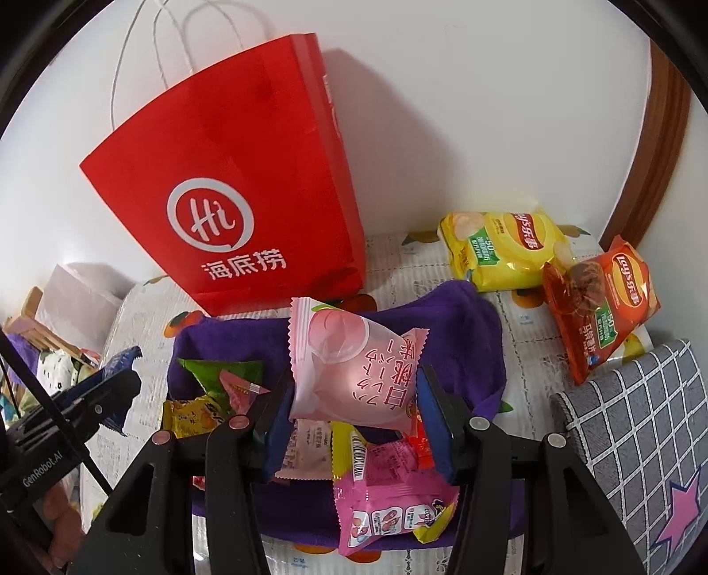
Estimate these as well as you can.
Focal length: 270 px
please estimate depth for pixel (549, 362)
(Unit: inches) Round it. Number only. 9
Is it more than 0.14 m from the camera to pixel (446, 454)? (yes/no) No
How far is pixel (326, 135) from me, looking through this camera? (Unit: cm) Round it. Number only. 17
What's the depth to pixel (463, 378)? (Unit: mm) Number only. 227
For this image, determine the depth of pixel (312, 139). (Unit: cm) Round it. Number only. 16
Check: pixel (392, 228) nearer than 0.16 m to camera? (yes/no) No
